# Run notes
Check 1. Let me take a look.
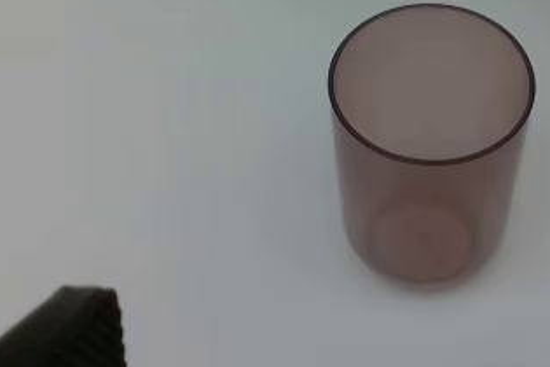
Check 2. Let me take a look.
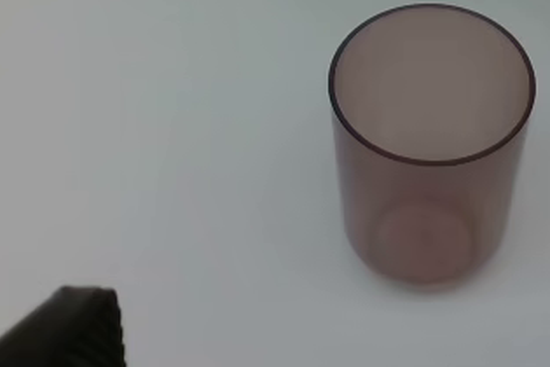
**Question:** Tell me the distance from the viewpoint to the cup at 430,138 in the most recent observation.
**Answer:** 413 millimeters

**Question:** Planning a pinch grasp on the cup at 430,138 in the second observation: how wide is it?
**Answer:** 62 millimeters

